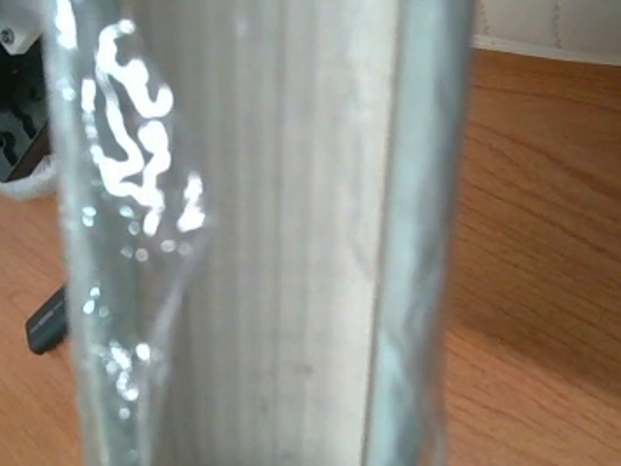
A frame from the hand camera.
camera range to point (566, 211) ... 23.5 centimetres
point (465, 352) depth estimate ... 24.2 centimetres
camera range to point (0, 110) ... 26.9 centimetres
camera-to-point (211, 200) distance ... 5.4 centimetres
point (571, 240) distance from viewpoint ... 23.2 centimetres
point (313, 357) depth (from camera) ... 5.7 centimetres
